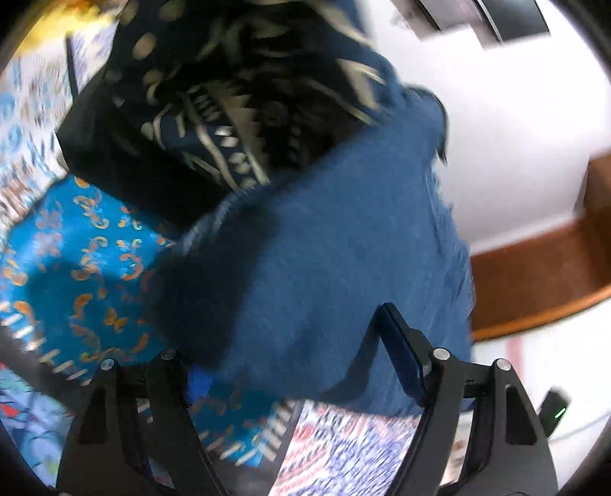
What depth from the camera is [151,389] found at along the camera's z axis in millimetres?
47

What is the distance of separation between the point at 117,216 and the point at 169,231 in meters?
0.036

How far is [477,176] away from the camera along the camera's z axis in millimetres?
1268

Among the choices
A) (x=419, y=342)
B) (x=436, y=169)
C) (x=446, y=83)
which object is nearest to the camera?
(x=419, y=342)

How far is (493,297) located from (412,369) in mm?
2178

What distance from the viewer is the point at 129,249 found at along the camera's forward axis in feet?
0.346

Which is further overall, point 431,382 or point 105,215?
point 105,215

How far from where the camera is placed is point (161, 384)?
0.164ft

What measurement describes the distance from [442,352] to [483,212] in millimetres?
2053

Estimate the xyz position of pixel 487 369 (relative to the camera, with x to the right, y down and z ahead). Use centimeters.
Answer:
(6.5, 4.4, 5.5)

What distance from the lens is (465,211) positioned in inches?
61.56

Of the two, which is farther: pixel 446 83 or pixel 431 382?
pixel 446 83

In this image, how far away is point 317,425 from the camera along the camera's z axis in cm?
11.2

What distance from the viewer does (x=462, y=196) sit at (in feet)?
4.781

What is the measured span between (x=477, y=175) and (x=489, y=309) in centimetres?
111.6

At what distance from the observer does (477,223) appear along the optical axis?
1.634 m

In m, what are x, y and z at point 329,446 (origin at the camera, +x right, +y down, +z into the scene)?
(0.015, 0.129, 0.109)
